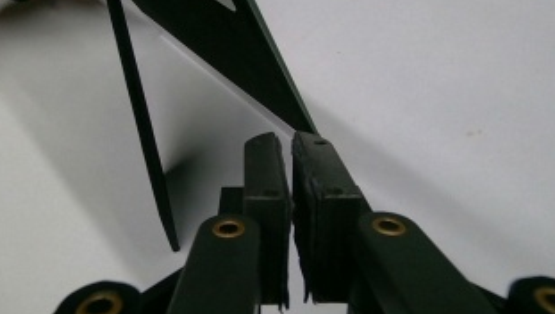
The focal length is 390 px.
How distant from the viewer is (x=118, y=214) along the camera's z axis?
0.699 feet

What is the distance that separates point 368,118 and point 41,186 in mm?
199

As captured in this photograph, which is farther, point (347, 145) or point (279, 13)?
point (279, 13)

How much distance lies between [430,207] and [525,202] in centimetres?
4.4

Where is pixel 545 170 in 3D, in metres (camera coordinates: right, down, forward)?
(0.133, 0.006, 0.203)

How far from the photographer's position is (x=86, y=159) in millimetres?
232

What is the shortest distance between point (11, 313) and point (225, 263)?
193 millimetres

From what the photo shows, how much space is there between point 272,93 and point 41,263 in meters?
0.156

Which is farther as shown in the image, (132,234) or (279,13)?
(279,13)

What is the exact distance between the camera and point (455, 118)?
0.221 m

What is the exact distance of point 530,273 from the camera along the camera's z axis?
0.594 feet

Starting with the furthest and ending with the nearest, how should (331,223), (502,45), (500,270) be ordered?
(502,45) > (500,270) > (331,223)

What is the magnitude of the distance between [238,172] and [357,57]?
106 mm

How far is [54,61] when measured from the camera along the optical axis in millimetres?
275

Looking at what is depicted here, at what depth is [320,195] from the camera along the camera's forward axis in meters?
0.079

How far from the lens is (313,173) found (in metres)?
0.087

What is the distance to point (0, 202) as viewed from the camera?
0.224 meters

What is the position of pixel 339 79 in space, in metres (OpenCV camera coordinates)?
(0.038, -0.048, 0.241)

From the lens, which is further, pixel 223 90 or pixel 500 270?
pixel 223 90

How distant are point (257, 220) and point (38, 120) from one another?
9.29 inches

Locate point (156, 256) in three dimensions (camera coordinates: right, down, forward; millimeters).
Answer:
(-63, 51, 200)

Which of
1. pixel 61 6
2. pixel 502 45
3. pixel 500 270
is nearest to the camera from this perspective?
pixel 500 270

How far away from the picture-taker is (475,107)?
0.223 m
